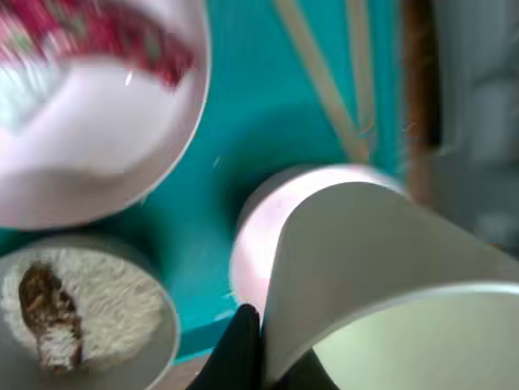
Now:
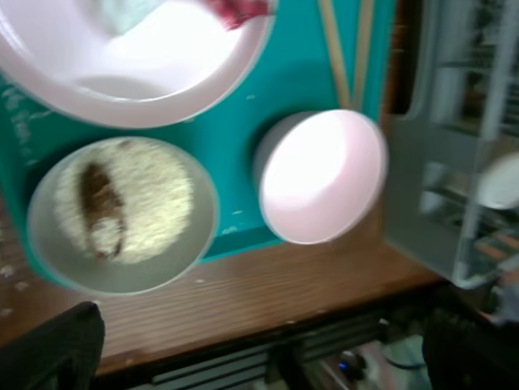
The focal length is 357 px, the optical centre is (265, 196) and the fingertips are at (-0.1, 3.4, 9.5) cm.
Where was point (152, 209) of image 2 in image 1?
[114, 308]
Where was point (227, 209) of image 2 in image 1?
[214, 292]
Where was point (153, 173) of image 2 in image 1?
[107, 268]
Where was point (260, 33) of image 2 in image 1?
[203, 87]
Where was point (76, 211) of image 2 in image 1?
[23, 322]
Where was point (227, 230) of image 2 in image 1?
[219, 316]
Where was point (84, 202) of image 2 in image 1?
[24, 314]
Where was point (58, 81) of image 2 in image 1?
out of view
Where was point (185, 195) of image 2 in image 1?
[151, 288]
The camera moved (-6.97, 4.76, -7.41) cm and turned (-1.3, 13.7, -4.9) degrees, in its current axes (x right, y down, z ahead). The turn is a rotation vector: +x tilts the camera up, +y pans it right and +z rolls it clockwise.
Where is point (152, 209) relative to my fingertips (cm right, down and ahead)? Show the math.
Same point in image 1: (114, 308)
Lens distortion: small
Corrected for the turn = (114, 308) rotated by (1.3, -13.7, 4.9) degrees = (-9, 296)
Shift in x = -9 − 152 = -161 px
Pixels from centre = -9 − 265 = -274 px
Depth = (focal length × move right − pixels from centre × move ahead) / shift = (357 × (-6.97) − (-274) × (-7.41)) / (-161) = (-2488.29 − 2030.34) / (-161) = -4518.63 / (-161) = 28.1 cm
Right of the camera = (x − centre x) × depth / focal length = (152 − 265) × 28.1 / 357 = -8.9 cm
Down from the camera = (y − centre y) × depth / focal length = (209 − 196) × 28.1 / 357 = 1.0 cm
Offset = (right, down, depth) − fingertips = (-8.9, 1.0, 28.1) − (-0.1, 3.4, 9.5) = (-8.8, -2.4, 18.6) cm
Between the fingers? no
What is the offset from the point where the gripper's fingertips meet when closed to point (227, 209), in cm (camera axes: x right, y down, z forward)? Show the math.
Same point in image 1: (214, 292)
Lens distortion: small
Corrected for the turn = (214, 292) rotated by (1.3, -13.7, 4.9) degrees = (114, 281)
Shift in x = 114 − 227 = -113 px
Pixels from centre = 114 − 265 = -151 px
Depth = (focal length × move right − pixels from centre × move ahead) / shift = (357 × (-6.97) − (-151) × (-7.41)) / (-113) = (-2488.29 − 1118.91) / (-113) = -3607.2 / (-113) = 31.9 cm
Right of the camera = (x − centre x) × depth / focal length = (227 − 265) × 31.9 / 357 = -3.4 cm
Down from the camera = (y − centre y) × depth / focal length = (209 − 196) × 31.9 / 357 = 1.2 cm
Offset = (right, down, depth) − fingertips = (-3.4, 1.2, 31.9) − (-0.1, 3.4, 9.5) = (-3.3, -2.2, 22.4) cm
Between the fingers? no
